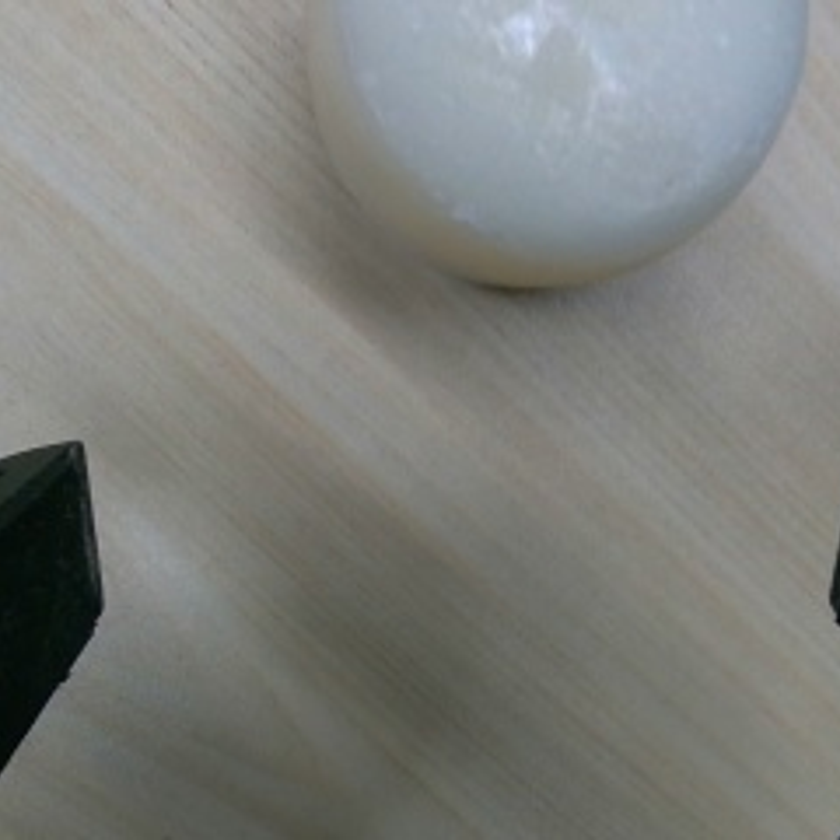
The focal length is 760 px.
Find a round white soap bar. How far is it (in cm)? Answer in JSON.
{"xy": [551, 131], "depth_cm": 9.3}
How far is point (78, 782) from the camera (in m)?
0.132
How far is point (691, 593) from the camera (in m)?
0.142
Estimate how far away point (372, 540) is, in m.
0.134
